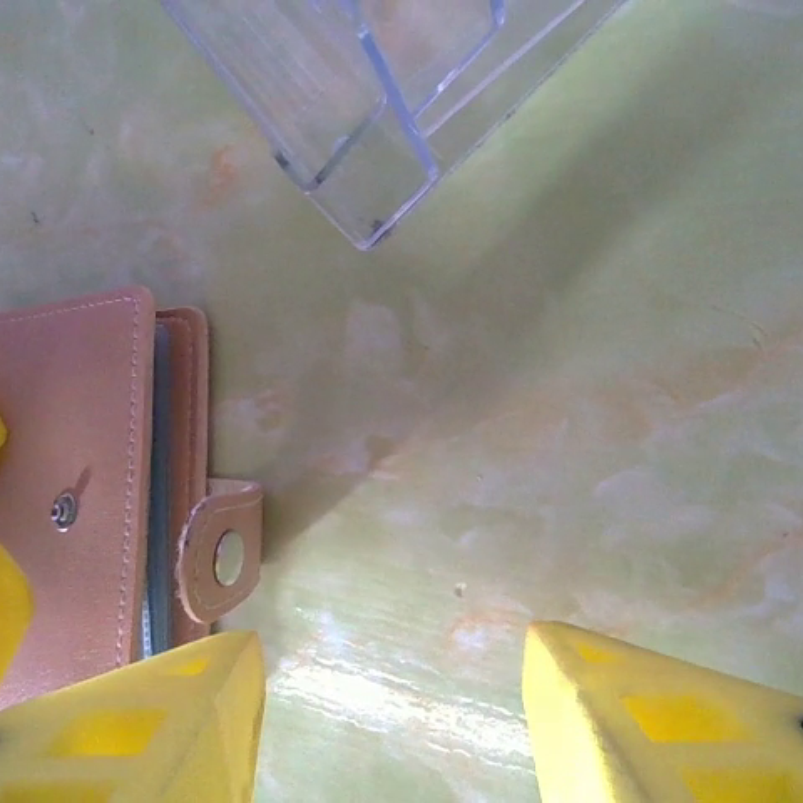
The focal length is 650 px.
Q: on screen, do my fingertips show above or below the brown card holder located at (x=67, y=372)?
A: Below.
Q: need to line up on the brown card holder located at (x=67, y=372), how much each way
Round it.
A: Left 3 inches, up 0 inches.
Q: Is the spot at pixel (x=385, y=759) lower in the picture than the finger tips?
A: Yes.
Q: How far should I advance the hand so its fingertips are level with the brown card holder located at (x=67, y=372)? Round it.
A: 3 inches.
